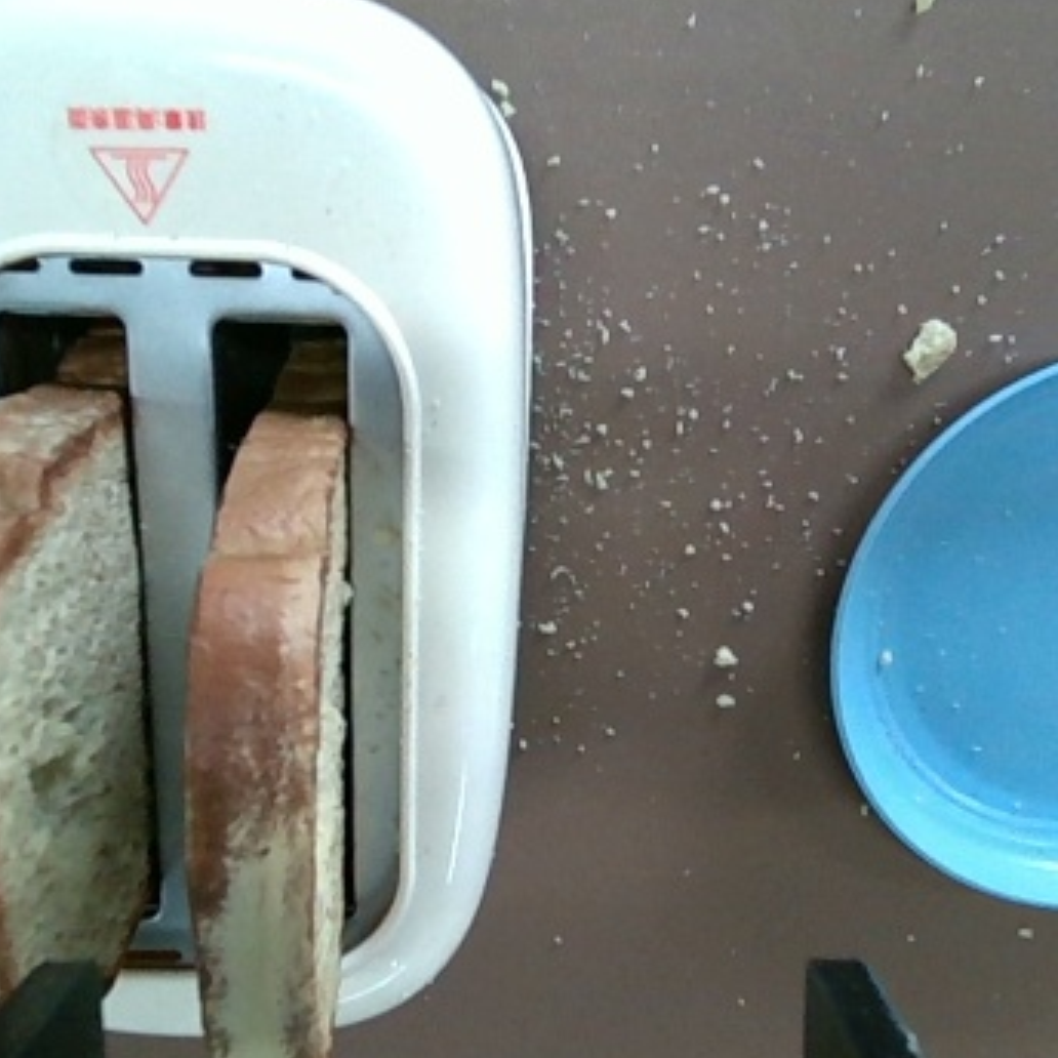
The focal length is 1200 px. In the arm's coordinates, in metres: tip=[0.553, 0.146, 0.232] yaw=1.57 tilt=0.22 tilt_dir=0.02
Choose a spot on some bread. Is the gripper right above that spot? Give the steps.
Bread: pixel (266, 638)
Where the gripper would land: (478, 718)
Gap right in the picture ≈ -0.026 m
Gap up in the picture ≈ 0.045 m
Picture right, in the arm's axes = (cos(yaw), sin(yaw)) = (cos(1.57), sin(1.57)) = (0.001, 1.000)
Picture up, in the arm's axes = (-sin(yaw), cos(yaw)) = (-1.000, 0.001)
Move = gap right × picture right + gap up × picture up = -0.026 × (0.001, 1.000) + 0.045 × (-1.000, 0.001) = (-0.045, -0.026) m
Target = tip + move = (0.553, 0.146) + (-0.045, -0.026) = (0.508, 0.120) m
Distance to move = √((-0.045)² + (-0.026)²) = 0.052 m
Lined up (within 0.02 m)? 0.052 ≥ 0.02, so no
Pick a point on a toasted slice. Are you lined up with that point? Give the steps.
Toasted slice: pixel (1, 791)
Where the gripper would land: (478, 718)
Gap right in the picture ≈ -0.068 m
Gap up in the picture ≈ 0.021 m (measured in the arm's xy plane; from this camera angle, the point appears below the landing spot)
Picture right, in the arm's axes = (cos(yaw), sin(yaw)) = (cos(1.57), sin(1.57)) = (0.001, 1.000)
Picture up, in the arm's axes = (-sin(yaw), cos(yaw)) = (-1.000, 0.001)
Move = gap right × picture right + gap up × picture up = -0.068 × (0.001, 1.000) + 0.021 × (-1.000, 0.001) = (-0.021, -0.068) m
Target = tip + move = (0.553, 0.146) + (-0.021, -0.068) = (0.532, 0.078) m
Distance to move = √((-0.021)² + (-0.068)²) = 0.071 m
Lined up (within 0.02 m)? 0.071 ≥ 0.02, so no
